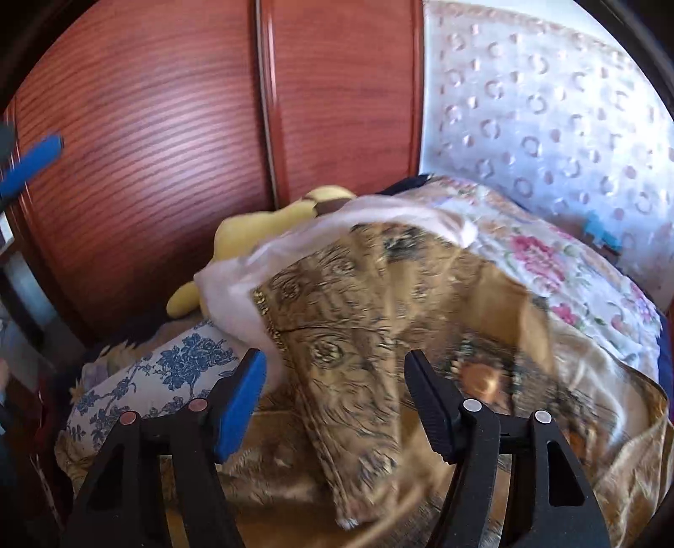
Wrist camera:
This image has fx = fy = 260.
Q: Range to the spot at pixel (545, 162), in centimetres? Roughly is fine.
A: 110
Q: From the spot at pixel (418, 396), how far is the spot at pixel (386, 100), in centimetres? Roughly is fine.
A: 100
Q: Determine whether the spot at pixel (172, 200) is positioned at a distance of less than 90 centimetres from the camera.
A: Yes.
